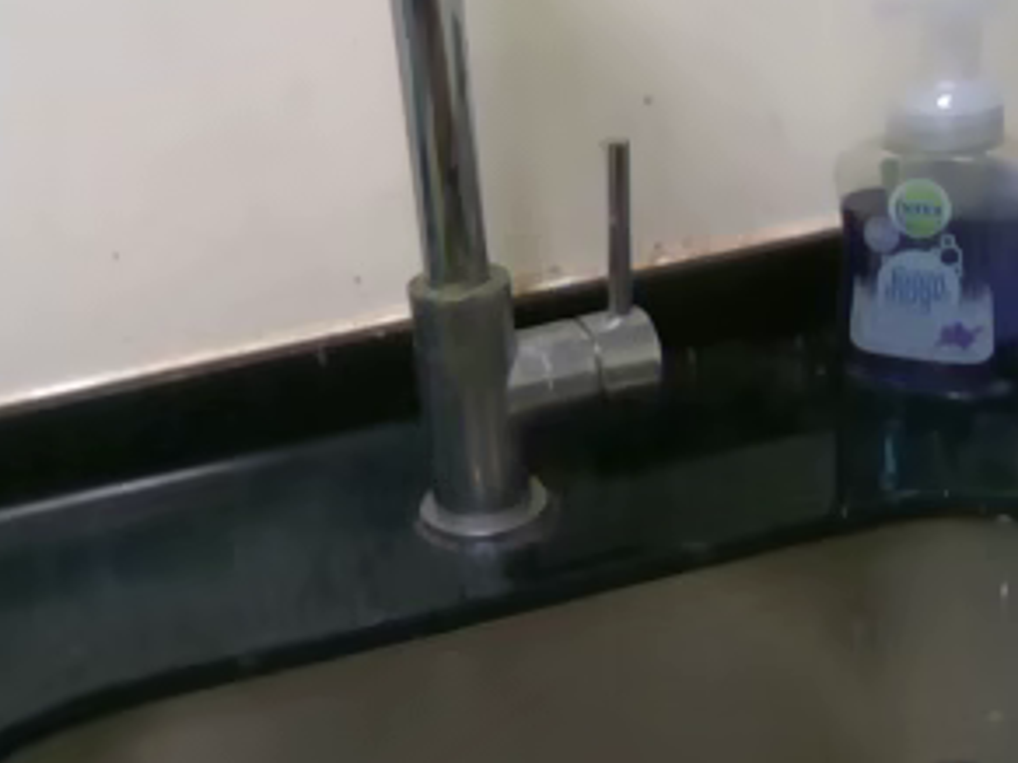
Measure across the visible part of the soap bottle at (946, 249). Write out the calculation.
True span: about 16.9 cm
Edge pixels: (946, 1), (946, 397)
Span in the image = 397 - 1 = 396 px
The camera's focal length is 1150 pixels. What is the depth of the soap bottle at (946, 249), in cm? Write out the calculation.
Distance from the camera = focal length * true span / span in the image = 1150 * 16.9 / 396 = 49.1 cm
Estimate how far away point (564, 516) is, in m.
0.446
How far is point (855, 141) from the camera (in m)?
0.555
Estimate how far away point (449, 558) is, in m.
0.429
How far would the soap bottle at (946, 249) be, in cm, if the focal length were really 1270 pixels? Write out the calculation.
Distance from the camera = focal length * true span / span in the image = 1270 * 16.9 / 396 = 54.2 cm
